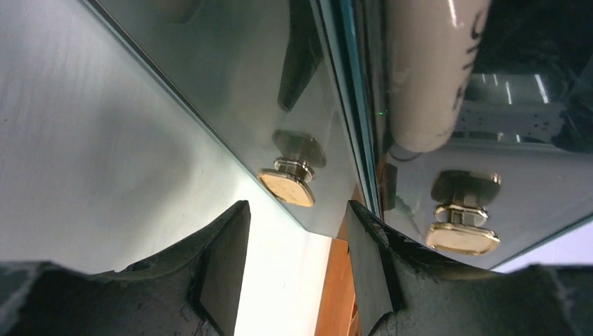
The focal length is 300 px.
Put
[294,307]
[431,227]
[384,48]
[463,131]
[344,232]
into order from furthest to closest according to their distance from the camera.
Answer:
[294,307], [344,232], [431,227], [463,131], [384,48]

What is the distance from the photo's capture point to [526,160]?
0.328ft

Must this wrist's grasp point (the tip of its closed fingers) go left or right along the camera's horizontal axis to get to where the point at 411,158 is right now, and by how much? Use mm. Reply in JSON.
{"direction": "right", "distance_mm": 45}

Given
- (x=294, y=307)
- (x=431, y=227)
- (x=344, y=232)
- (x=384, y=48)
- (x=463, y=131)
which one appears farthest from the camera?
(x=294, y=307)

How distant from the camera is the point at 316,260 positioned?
400mm

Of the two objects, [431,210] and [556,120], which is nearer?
[556,120]

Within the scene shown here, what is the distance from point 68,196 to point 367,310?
10.7cm

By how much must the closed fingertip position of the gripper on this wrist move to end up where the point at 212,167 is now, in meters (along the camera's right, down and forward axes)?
(-0.048, -0.019, 0.020)

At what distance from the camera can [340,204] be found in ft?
0.653

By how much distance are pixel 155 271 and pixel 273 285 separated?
225 mm

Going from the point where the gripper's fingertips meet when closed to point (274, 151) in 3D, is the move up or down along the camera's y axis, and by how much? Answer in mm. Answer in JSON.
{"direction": "up", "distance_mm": 27}

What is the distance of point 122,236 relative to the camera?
122 mm

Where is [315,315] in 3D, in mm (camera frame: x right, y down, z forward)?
(21, 218, 448)

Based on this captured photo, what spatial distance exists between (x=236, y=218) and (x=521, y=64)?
0.326ft

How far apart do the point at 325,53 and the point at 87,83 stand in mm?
81

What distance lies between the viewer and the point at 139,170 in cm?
12.5

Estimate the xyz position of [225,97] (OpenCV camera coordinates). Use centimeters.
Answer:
(-3.1, -2.9, 12.2)

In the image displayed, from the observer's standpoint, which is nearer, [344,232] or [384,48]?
[384,48]

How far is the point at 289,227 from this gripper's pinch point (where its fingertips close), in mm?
148

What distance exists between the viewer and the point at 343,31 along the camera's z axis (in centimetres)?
7.5

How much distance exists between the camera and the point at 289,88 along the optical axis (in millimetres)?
103

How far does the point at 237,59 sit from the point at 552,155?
0.105 meters

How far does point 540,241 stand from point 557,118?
3.58 inches

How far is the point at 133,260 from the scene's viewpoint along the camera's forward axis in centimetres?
12.9

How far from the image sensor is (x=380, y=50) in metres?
0.077

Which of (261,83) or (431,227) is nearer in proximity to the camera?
(261,83)

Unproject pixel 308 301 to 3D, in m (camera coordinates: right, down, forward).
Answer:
(0.009, 0.175, 0.398)
